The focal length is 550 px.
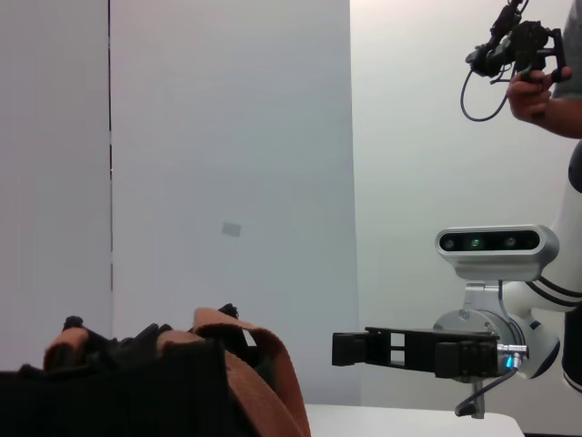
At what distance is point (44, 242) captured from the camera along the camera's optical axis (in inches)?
28.17

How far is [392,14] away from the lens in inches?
78.36

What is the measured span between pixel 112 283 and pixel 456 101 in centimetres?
150.0

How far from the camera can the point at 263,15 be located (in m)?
0.823

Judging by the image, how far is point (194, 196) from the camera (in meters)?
0.820

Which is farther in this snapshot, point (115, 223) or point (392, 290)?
point (392, 290)

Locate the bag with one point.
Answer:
[119, 391]

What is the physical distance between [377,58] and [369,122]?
229 millimetres

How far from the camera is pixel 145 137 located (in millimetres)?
831

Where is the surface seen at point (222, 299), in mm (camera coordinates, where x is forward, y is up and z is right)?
(808, -114, -91)

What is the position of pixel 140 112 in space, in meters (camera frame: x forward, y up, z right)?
(0.834, 0.163, -0.216)

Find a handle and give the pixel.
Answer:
(290, 387)

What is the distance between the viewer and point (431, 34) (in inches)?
77.40

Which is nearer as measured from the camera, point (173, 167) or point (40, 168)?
point (40, 168)

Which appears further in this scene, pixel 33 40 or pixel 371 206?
pixel 371 206

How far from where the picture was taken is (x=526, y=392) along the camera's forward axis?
6.146ft

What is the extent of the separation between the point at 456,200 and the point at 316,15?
1.267 m

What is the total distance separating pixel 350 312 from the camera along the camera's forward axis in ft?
2.587

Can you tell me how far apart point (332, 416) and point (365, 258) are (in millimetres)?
1287
